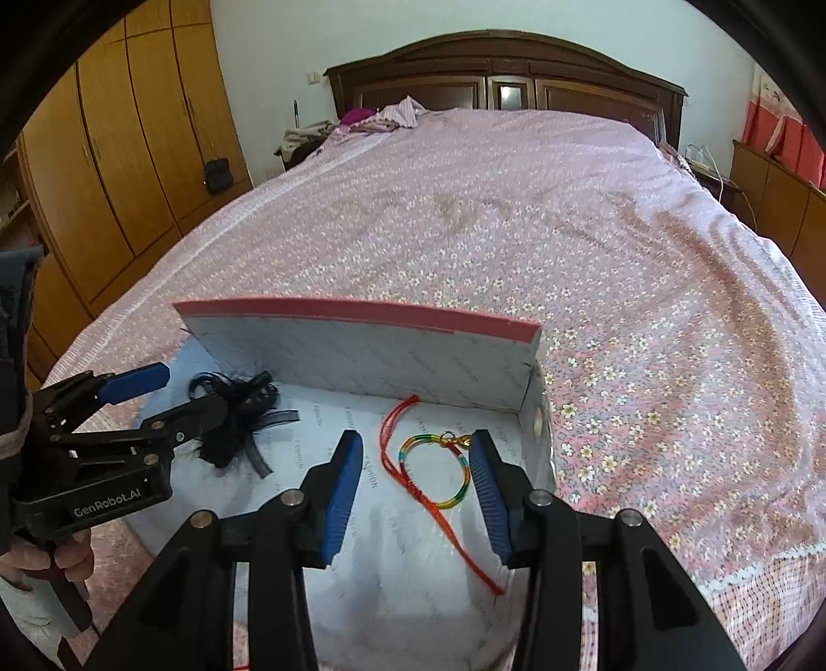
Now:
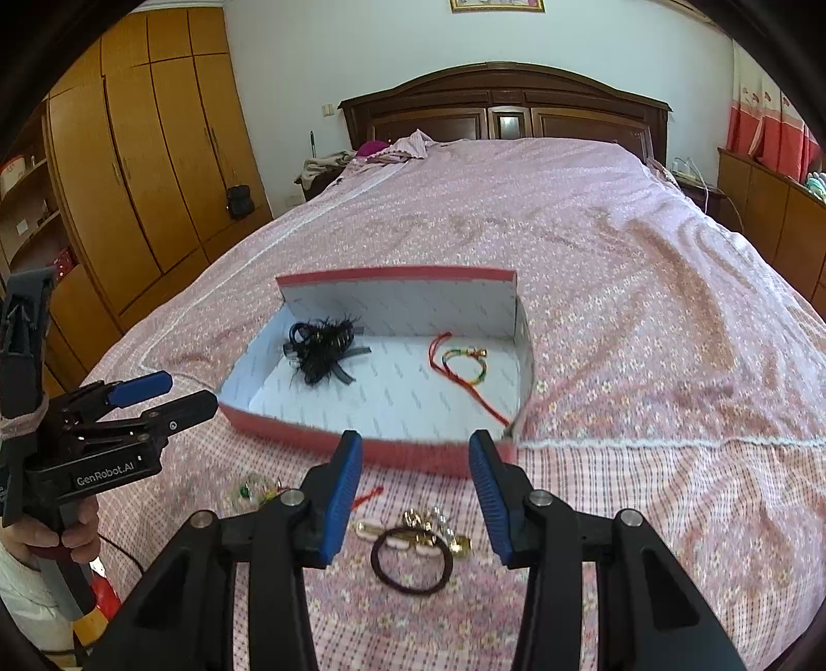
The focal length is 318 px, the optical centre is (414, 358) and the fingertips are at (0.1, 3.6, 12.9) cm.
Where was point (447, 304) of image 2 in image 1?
[413, 360]
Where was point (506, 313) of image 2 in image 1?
[510, 381]
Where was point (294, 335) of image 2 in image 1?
[195, 392]
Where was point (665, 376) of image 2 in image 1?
[723, 480]
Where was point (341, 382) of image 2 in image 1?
[254, 471]
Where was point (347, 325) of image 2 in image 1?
[263, 381]
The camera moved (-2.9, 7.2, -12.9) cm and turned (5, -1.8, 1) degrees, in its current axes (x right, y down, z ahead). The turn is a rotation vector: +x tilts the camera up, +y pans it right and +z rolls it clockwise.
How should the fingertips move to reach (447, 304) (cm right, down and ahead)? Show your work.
Same point in image 1: (413, 360)
Lens distortion: small
With the camera's turn undone = (413, 360) rotated by (-5, 1.8, -1) degrees = (423, 388)
Disparity in y = 388 − 304 = 84 px
Pixels from centre = 388 − 358 = 30 px
Depth = (focal length × move down − pixels from centre × move ahead) / disparity = (318 × 7.2 − 30 × (-12.9)) / 84 = (2289.6 − (-387)) / 84 = 2676.6 / 84 = 31.9 cm
Right of the camera = (x − centre x) × depth / focal length = (447 − 414) × 31.9 / 318 = 3.3 cm
Down from the camera = (y − centre y) × depth / focal length = (304 − 358) × 31.9 / 318 = -5.4 cm
Offset = (right, down, depth) − fingertips = (3.3, -5.4, 31.9) − (0.1, 3.6, 12.9) = (3.2, -9.0, 19.0) cm
Is that point where the fingertips would close? no
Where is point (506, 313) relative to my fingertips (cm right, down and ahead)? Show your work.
Same point in image 1: (510, 381)
Lens distortion: small
With the camera's turn undone = (510, 381) rotated by (-5, 1.8, -1) degrees = (523, 408)
Disparity in y = 408 − 313 = 95 px
Pixels from centre = 408 − 358 = 50 px
Depth = (focal length × move down − pixels from centre × move ahead) / disparity = (318 × 7.2 − 50 × (-12.9)) / 95 = (2289.6 − (-645)) / 95 = 2934.6 / 95 = 30.9 cm
Right of the camera ≈ 9.3 cm
Down from the camera ≈ -4.5 cm
Offset = (right, down, depth) − fingertips = (9.3, -4.5, 30.9) − (0.1, 3.6, 12.9) = (9.2, -8.1, 18.0) cm
Is that point where the fingertips would close? no
